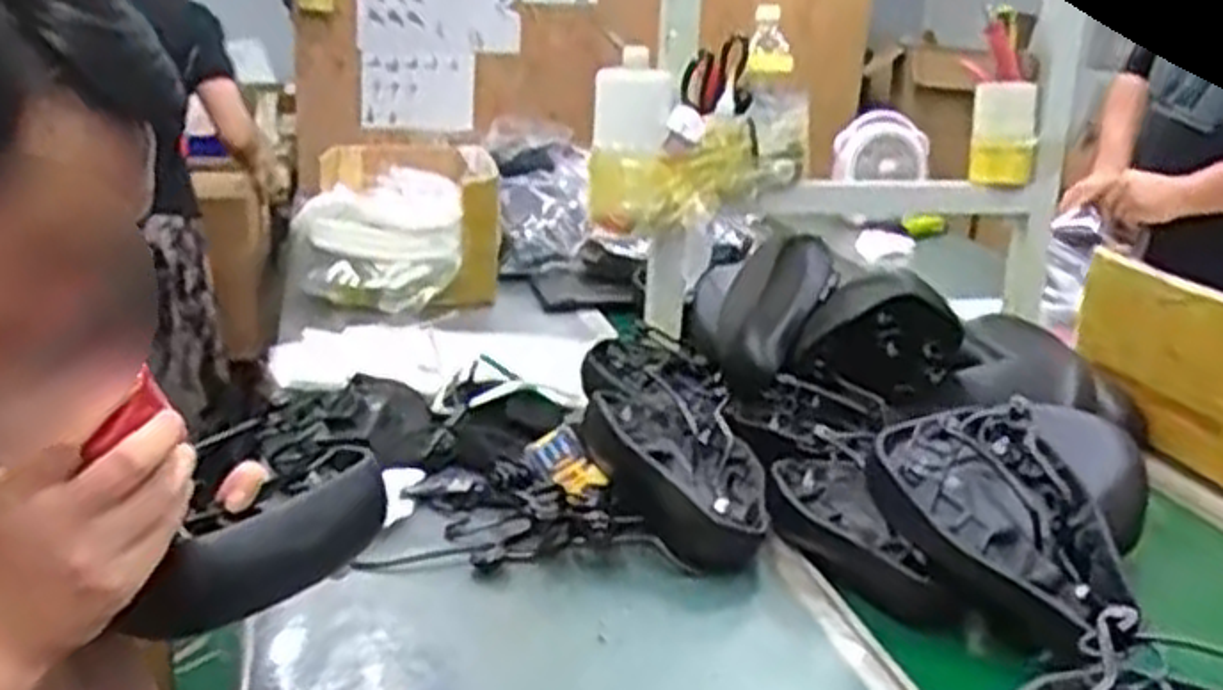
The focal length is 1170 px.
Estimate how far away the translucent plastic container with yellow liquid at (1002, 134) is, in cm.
160.0
